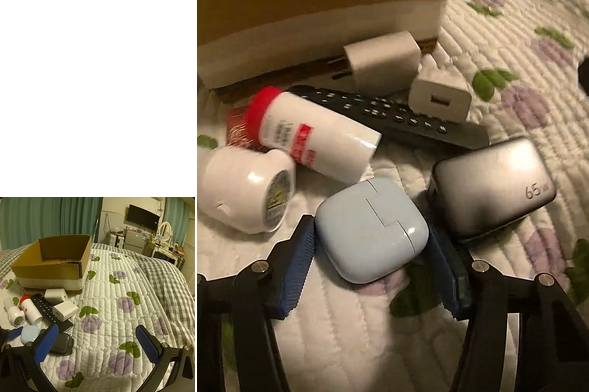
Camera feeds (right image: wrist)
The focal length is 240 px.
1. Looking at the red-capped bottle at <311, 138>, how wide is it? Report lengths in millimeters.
Approx. 35 mm
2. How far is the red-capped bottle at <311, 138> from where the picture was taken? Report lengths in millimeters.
Approx. 124 mm
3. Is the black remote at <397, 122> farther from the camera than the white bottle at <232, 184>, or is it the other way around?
The black remote
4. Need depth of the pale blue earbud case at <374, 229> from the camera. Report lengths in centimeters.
Approx. 10.3 cm
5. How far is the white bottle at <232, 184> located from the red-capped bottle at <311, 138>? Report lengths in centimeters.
Approx. 4.8 cm
